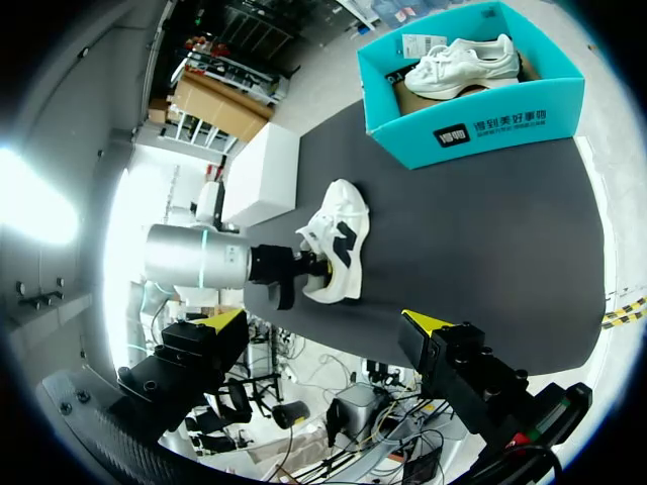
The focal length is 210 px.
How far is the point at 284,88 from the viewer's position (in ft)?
9.28

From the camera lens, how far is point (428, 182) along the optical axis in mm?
385

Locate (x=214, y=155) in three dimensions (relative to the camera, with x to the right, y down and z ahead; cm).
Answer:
(-266.4, -202.1, 440.9)

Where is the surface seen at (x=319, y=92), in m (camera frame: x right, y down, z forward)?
(-0.062, -1.749, 2.133)

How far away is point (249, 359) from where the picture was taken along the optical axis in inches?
68.63

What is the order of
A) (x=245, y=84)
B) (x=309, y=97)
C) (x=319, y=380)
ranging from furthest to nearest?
(x=245, y=84)
(x=309, y=97)
(x=319, y=380)

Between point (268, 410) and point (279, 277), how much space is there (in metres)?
2.45

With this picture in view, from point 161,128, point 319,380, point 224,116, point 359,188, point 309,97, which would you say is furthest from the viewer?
point 161,128

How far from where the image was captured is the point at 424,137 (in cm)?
29.9

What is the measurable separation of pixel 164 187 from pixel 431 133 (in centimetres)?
508.2

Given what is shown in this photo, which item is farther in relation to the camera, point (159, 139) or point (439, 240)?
point (159, 139)

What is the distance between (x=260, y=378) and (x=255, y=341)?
397 mm

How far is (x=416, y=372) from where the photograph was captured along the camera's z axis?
33.09 inches

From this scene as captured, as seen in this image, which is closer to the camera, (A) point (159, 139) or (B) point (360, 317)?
(B) point (360, 317)

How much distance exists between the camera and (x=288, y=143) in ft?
2.33

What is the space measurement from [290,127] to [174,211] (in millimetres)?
2775

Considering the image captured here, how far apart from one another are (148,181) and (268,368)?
4434 mm

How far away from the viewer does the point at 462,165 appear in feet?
1.09

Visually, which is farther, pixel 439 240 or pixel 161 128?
pixel 161 128

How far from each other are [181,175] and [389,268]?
16.710 ft

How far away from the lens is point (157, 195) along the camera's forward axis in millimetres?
3521

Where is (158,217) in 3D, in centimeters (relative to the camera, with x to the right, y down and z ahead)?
(-354.8, -44.6, 353.0)

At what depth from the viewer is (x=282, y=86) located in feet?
9.17
